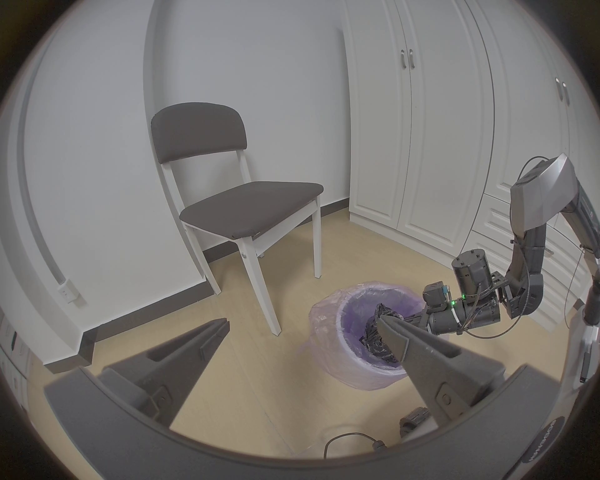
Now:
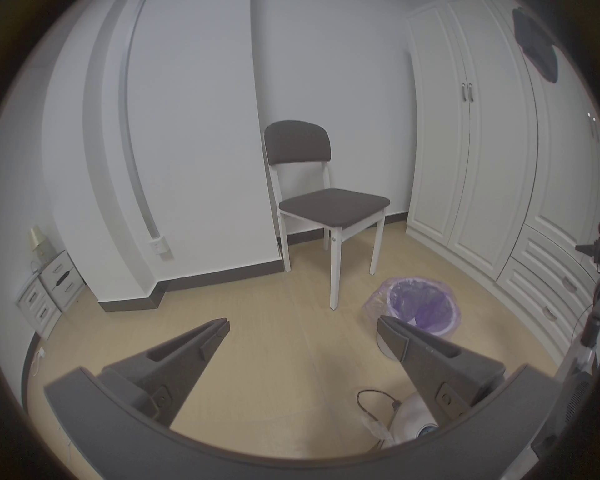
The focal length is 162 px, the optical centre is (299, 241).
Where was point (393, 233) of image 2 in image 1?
[335, 223]
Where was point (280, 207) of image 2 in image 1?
[181, 218]
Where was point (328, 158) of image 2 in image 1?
[244, 146]
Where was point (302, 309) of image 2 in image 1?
[239, 341]
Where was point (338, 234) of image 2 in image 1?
[248, 247]
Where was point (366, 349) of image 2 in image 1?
[326, 379]
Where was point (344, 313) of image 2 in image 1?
[291, 336]
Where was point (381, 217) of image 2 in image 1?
[315, 208]
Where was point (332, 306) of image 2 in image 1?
[274, 331]
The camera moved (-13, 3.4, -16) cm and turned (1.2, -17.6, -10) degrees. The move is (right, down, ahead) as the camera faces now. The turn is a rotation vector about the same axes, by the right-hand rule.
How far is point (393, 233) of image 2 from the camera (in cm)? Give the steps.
Same point in image 1: (335, 223)
Lens distortion: too large to triangulate
Depth by eye ≈ 125.2 cm
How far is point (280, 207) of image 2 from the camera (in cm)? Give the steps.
Same point in image 1: (181, 218)
Lens distortion: too large to triangulate
Depth by eye ≈ 70.8 cm
